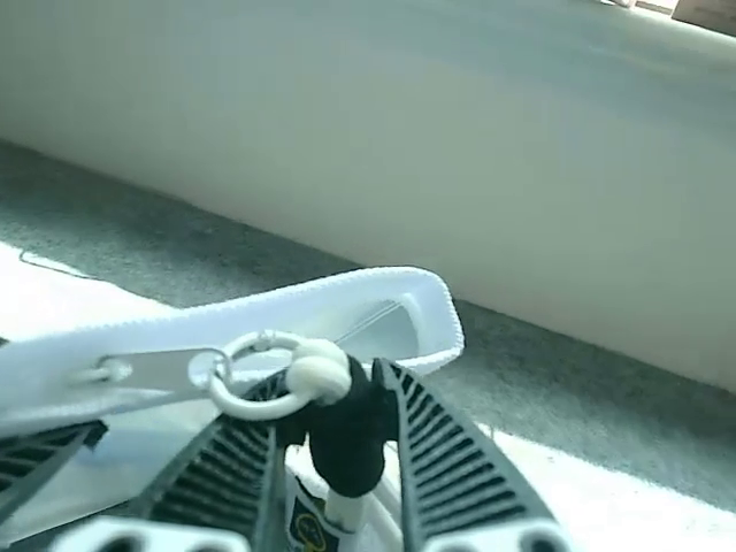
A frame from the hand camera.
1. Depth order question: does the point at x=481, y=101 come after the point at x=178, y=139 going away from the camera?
Nope
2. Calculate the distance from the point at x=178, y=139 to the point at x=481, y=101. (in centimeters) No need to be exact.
Around 27 centimetres
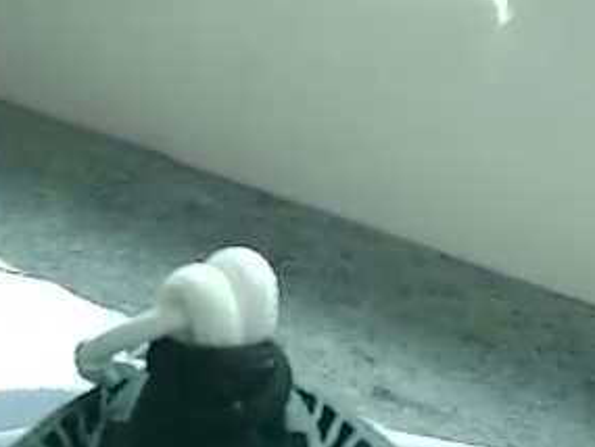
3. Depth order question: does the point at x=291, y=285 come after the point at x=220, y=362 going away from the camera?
Yep
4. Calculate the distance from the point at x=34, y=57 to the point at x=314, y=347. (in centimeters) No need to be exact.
Around 28 centimetres
